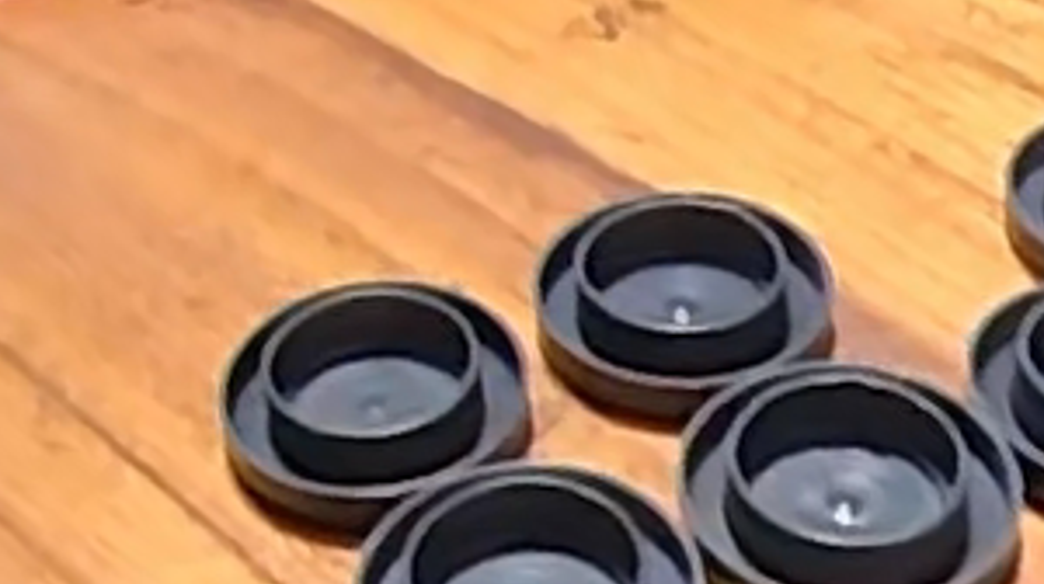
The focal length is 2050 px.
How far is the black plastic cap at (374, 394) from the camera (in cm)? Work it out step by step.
Opposite edges: (218, 407), (532, 407)
True span: about 3.4 cm
Apparent span = 532 - 218 = 314 px
Distance from the camera = focal length * true span / apparent span = 2050 * 3.4 / 314 = 22.2 cm
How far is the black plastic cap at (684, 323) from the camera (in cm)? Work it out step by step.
Opposite edges: (535, 308), (834, 308)
True span: about 3.4 cm
Apparent span = 834 - 535 = 299 px
Distance from the camera = focal length * true span / apparent span = 2050 * 3.4 / 299 = 23.3 cm
